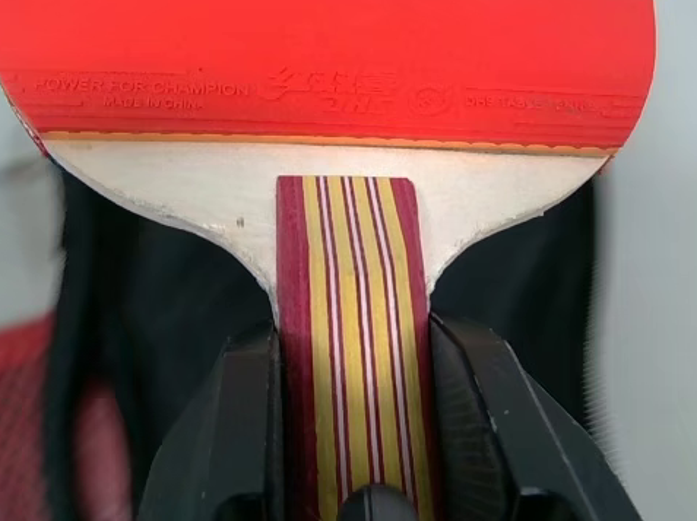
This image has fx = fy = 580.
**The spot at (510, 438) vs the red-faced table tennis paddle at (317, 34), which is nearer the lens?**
The spot at (510, 438).

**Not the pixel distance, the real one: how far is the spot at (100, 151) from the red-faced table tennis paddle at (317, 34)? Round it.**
5 cm.

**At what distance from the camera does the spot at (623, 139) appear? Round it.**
12 cm.

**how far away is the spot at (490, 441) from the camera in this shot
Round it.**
7 cm.

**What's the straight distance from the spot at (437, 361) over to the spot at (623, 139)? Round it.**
7 cm.

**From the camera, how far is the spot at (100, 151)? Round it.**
10 cm.

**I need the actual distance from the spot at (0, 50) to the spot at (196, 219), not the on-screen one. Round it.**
4 cm.

